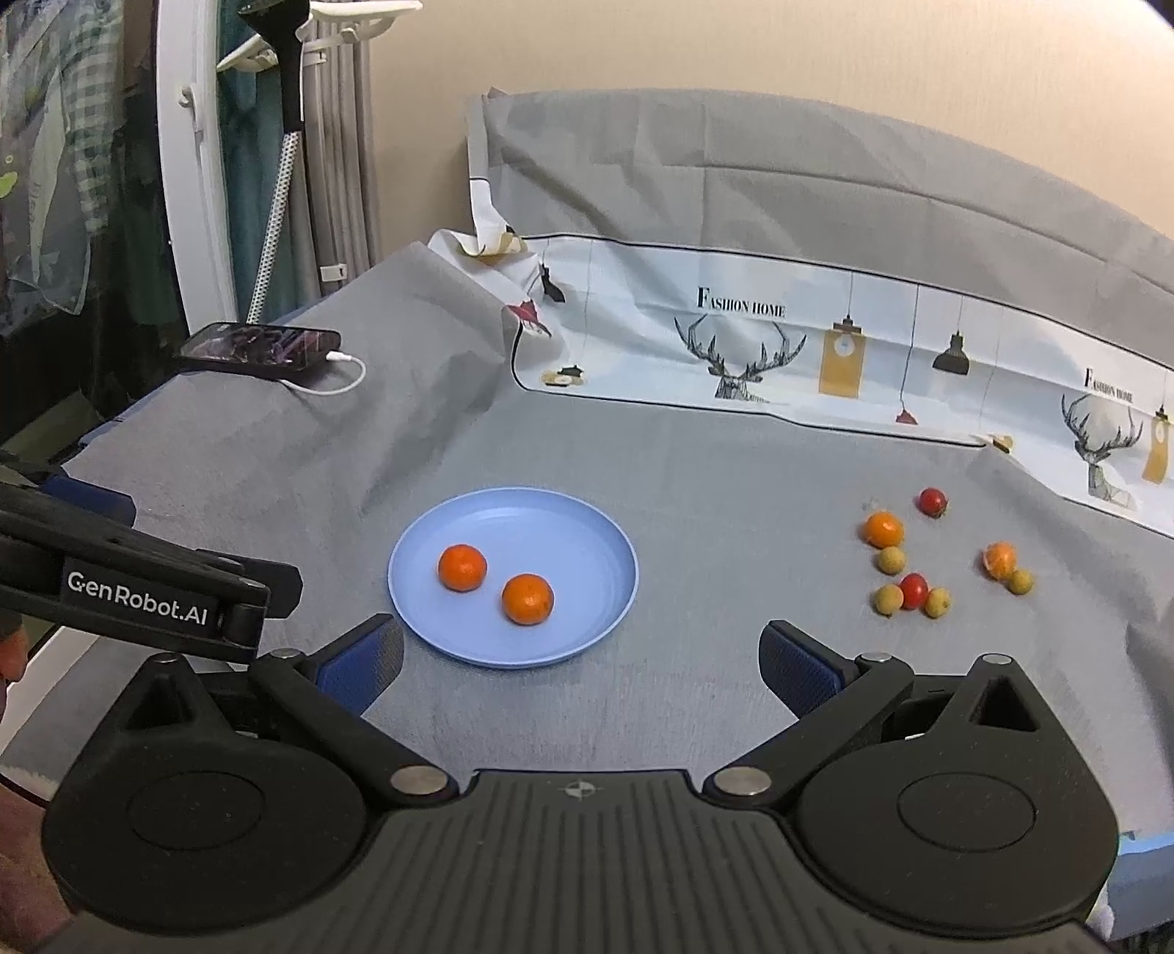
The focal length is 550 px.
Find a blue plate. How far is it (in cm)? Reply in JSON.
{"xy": [552, 534], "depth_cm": 48.4}
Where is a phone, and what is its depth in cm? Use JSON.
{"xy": [275, 352], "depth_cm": 41.1}
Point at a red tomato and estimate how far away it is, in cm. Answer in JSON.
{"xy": [915, 588], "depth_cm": 41.6}
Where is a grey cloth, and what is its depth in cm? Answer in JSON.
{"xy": [776, 177], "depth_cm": 62.6}
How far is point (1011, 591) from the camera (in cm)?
43.0
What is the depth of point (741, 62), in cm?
66.3
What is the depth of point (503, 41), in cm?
75.2
